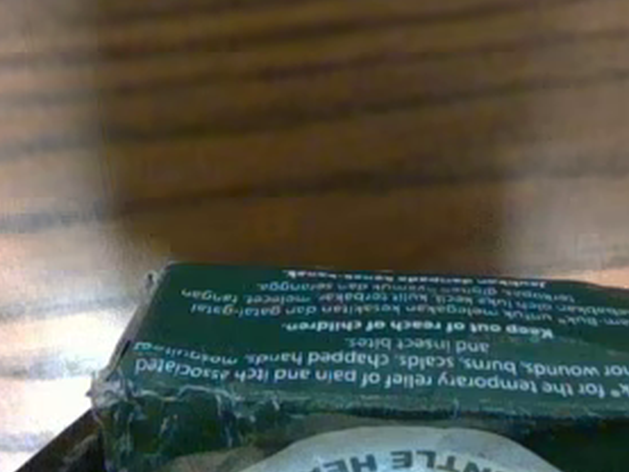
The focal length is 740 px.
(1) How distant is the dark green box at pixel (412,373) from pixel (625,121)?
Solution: From pixel (625,121) to the dark green box at pixel (412,373) it is 8.6 cm.
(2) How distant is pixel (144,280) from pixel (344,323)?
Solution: From pixel (344,323) to pixel (144,280) it is 6.8 cm.
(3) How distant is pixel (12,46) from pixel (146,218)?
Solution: From pixel (146,218) to pixel (12,46) it is 3.5 cm.
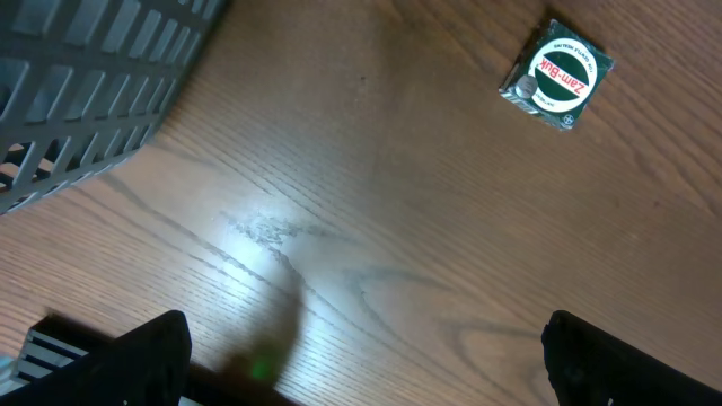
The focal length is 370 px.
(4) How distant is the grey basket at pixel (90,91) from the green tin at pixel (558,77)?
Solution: From the green tin at pixel (558,77) to the grey basket at pixel (90,91) it is 30.9 cm.
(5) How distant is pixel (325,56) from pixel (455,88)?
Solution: From pixel (455,88) to pixel (325,56) it is 11.2 cm.
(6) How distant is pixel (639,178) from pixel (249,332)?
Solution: From pixel (249,332) to pixel (639,178) it is 39.4 cm.
